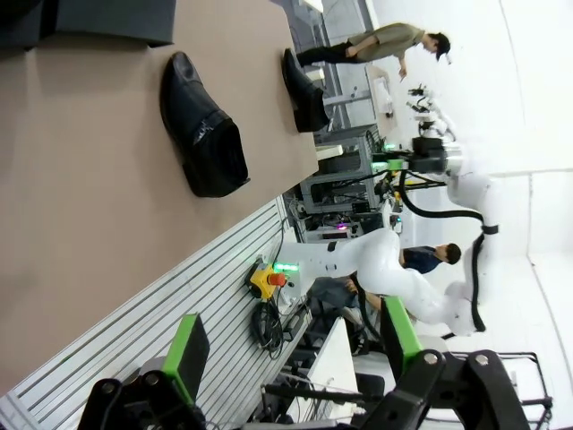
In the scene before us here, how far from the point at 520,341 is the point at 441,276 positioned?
4.562 feet

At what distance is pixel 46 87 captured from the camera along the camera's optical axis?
0.32 meters

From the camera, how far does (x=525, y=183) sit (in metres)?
3.21

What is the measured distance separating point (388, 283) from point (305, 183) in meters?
1.98

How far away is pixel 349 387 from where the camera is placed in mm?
1321

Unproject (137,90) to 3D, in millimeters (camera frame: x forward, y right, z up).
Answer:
(461, -242, 210)

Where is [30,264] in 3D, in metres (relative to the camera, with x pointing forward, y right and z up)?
(0.303, -0.308, -0.053)

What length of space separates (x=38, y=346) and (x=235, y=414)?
68.4 centimetres

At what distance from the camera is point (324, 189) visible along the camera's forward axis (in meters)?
2.84

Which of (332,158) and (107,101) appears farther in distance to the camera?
(332,158)

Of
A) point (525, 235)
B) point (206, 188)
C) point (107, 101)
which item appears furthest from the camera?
point (525, 235)

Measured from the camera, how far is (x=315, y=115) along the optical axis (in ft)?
3.12

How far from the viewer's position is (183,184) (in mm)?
557

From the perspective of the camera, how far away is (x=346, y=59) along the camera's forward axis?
2488mm

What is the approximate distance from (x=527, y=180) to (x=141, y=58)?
4.19 meters

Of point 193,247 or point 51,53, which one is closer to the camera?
point 51,53

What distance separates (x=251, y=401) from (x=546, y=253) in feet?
14.38

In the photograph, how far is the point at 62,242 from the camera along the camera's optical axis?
34.7 cm

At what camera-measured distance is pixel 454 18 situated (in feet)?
9.09

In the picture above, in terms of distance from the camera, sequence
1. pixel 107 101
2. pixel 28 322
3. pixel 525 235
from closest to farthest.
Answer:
pixel 28 322, pixel 107 101, pixel 525 235

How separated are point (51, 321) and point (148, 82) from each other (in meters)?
0.40

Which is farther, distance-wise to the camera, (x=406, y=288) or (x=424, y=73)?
(x=424, y=73)

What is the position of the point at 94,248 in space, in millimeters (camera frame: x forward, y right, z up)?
(391, -263, -38)
